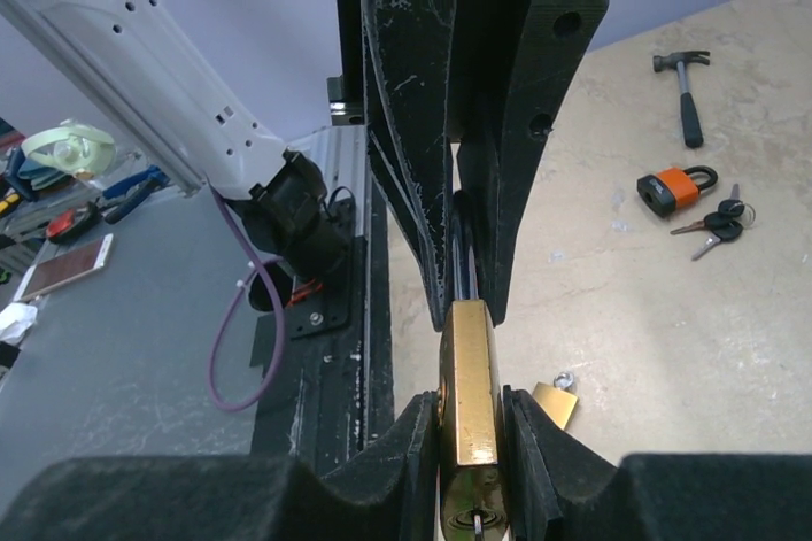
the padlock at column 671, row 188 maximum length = 77 millimeters
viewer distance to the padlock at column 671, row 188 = 475 millimeters
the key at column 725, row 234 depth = 447 millimeters
